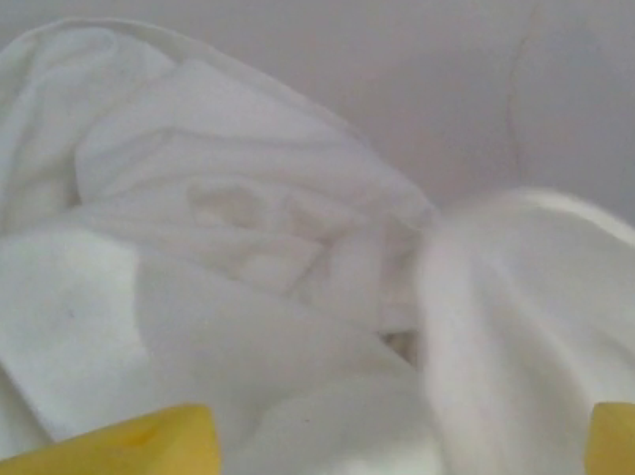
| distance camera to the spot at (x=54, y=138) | 28.1 cm |
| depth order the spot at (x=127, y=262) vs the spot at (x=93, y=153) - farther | the spot at (x=93, y=153) |
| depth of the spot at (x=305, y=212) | 27.6 cm |
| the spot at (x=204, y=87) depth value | 30.0 cm |
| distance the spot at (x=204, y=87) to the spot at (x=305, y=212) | 8.1 cm |
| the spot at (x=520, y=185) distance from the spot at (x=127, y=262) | 26.2 cm |
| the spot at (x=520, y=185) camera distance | 39.3 cm |
